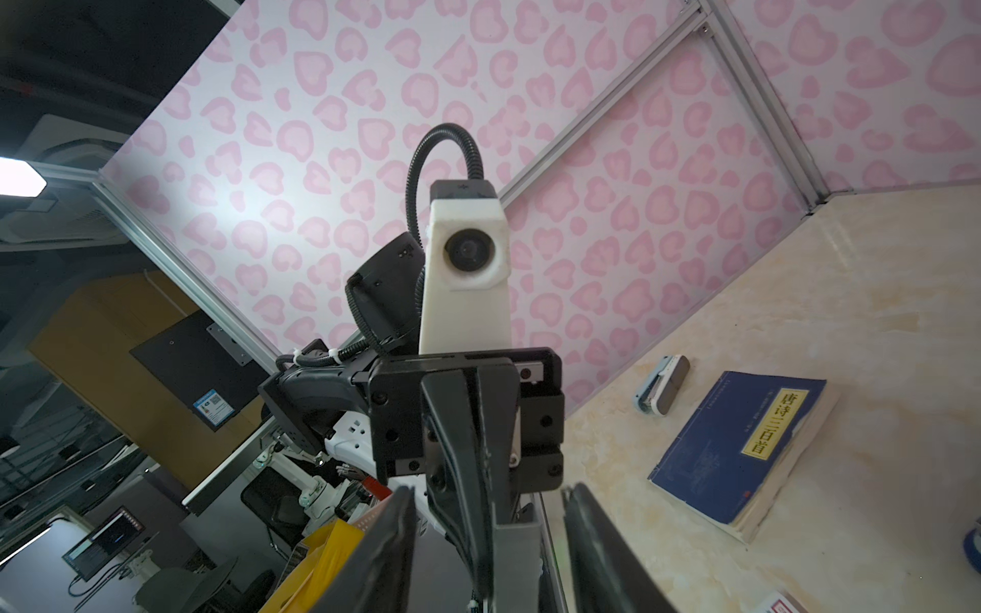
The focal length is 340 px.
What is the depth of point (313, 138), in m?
0.66
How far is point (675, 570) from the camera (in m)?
0.36
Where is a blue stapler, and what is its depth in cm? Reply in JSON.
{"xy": [659, 390], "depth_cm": 52.1}
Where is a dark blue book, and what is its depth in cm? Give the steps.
Pixel: (717, 463)
Edge pixels: (688, 504), (777, 376)
Size in the image = sqrt((777 - 688)^2 + (504 - 376)^2) = 156 px
Real size: about 18.3 cm
Distance = focal length * real size / size in the image = 340 * 18.3 / 156 = 39.9 cm
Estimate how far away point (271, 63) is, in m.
0.63
